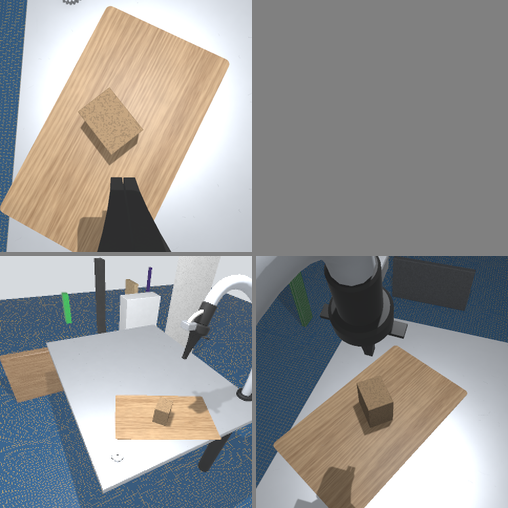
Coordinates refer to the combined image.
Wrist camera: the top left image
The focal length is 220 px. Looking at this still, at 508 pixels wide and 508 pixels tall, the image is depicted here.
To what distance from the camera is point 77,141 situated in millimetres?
440

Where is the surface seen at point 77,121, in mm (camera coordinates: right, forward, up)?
(-99, 443, 9)

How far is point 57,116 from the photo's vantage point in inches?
17.45

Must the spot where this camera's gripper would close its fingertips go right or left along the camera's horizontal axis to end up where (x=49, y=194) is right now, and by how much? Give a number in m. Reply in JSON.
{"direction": "left", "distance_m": 0.146}

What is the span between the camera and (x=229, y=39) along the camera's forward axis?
0.465 m

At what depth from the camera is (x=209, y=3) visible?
471 millimetres

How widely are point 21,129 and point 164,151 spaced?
11.32 inches

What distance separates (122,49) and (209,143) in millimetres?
255

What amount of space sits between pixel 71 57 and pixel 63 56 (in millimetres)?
18

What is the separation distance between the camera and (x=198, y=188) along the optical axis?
17.23 inches

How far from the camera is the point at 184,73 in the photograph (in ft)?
1.497

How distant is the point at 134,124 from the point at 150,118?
10.0 cm

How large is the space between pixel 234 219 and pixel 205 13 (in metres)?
0.411

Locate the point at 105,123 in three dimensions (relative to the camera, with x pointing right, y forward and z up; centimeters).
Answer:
(-3.2, 35.4, 0.5)

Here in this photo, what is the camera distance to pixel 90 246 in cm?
42.3

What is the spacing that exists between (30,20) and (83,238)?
0.454m

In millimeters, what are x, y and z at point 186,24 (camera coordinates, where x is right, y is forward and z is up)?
(123, 466, 209)

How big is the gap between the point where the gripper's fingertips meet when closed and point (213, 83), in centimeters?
38.9

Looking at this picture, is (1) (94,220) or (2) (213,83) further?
(2) (213,83)

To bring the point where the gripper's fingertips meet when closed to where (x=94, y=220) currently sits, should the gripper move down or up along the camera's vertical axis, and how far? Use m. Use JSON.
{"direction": "down", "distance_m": 0.146}

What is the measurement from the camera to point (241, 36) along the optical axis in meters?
0.466

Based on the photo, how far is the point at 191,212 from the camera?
43.4 centimetres
